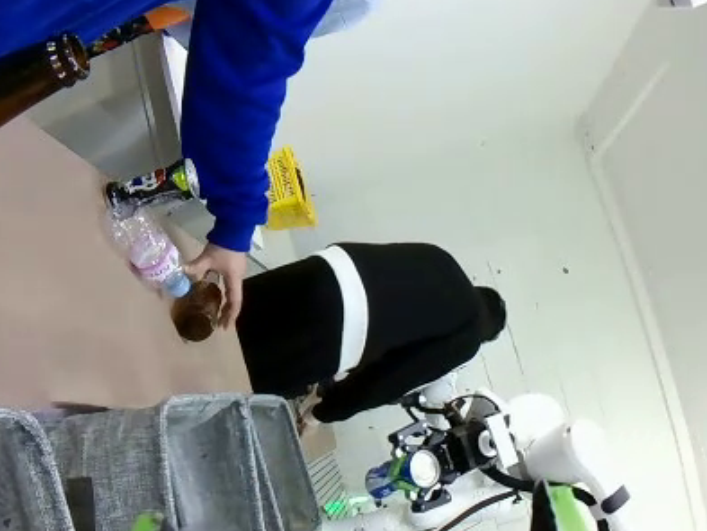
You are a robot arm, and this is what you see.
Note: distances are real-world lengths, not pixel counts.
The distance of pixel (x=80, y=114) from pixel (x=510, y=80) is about 76 inches.
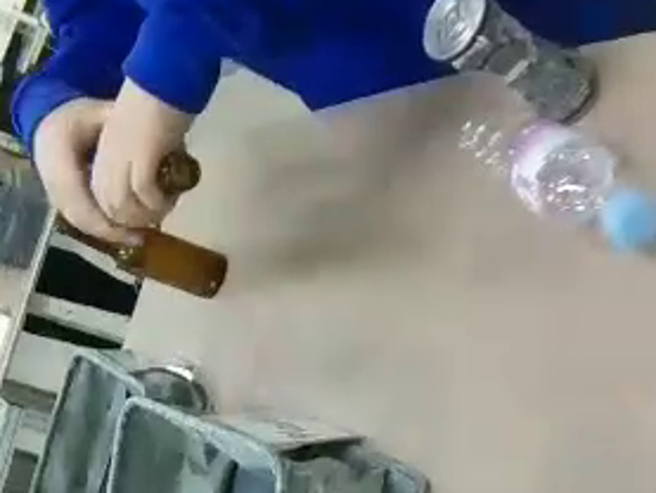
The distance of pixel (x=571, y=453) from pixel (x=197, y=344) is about 22 inches.
